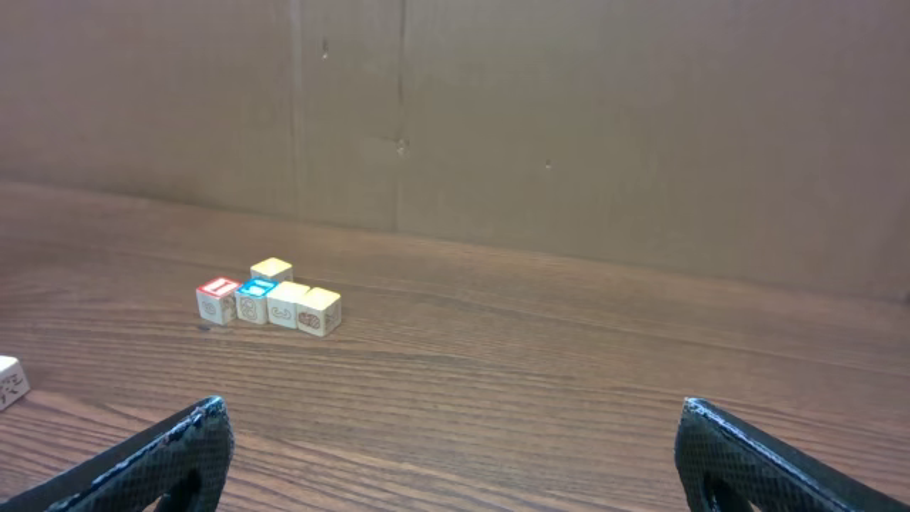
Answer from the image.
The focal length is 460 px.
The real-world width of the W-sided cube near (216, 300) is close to 0.03 m.
